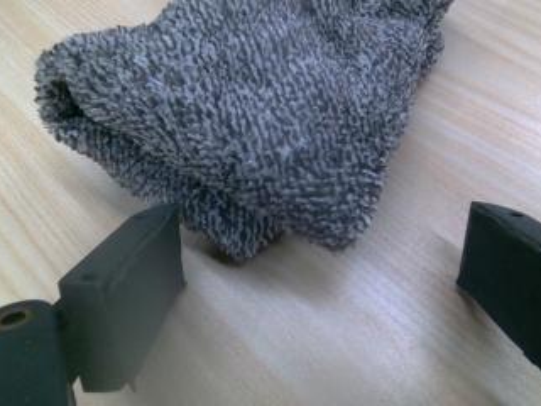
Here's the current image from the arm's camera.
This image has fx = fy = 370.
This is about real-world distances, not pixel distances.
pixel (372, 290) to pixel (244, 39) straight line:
74mm
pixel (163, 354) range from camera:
95mm
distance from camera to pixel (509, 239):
72mm
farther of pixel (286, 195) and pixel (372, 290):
Pixel (372, 290)
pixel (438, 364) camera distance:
90mm
